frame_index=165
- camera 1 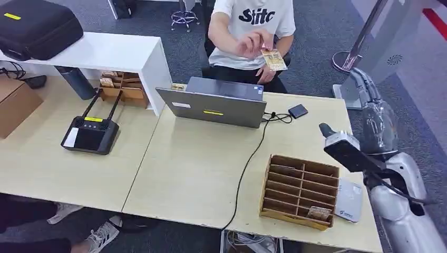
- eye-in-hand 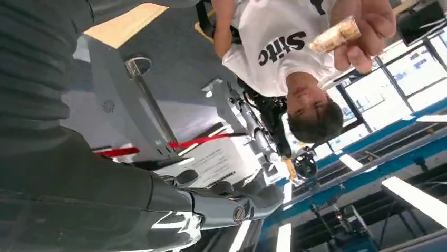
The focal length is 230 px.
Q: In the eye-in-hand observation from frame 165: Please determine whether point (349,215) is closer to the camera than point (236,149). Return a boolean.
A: True
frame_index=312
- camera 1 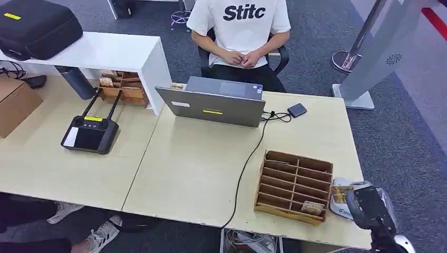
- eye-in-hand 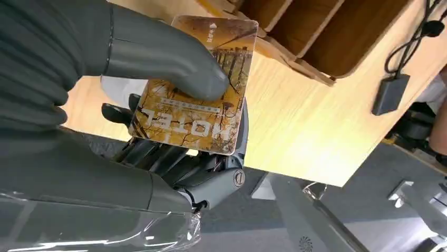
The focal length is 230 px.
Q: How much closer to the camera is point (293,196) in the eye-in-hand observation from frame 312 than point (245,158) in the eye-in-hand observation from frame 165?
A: 4.55 meters.
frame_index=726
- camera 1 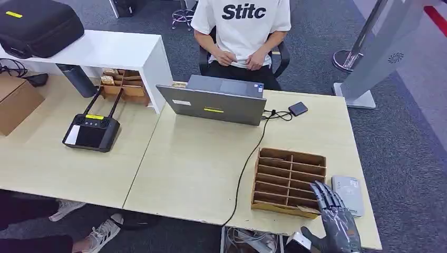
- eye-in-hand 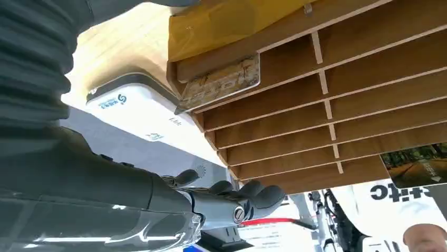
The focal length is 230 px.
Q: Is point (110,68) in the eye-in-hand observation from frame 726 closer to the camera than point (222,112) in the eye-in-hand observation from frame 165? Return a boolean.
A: True
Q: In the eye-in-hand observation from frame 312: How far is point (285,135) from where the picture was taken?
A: Around 0.35 meters.
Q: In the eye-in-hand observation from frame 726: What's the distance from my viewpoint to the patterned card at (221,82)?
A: Around 0.14 meters.
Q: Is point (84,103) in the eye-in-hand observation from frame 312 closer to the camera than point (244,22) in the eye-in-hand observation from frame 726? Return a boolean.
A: False
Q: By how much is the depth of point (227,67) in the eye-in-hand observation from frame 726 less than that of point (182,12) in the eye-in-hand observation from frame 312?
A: 0.07 meters.
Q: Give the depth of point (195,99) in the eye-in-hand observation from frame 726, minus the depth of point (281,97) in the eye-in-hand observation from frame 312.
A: -0.17 meters.
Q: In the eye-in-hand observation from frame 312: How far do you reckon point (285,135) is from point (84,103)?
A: Around 0.26 meters.
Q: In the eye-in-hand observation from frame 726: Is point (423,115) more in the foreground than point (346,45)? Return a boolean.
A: False
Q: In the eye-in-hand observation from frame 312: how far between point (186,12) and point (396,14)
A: Around 0.17 meters.
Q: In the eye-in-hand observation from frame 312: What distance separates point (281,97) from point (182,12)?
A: Around 0.16 meters.
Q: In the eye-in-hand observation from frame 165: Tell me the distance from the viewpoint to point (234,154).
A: Around 6.07 meters.
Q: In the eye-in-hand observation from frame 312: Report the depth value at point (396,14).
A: Around 0.15 meters.
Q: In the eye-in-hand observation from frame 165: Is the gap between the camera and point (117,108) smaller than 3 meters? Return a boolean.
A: True
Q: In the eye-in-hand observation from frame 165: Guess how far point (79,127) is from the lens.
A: Around 2.51 meters.
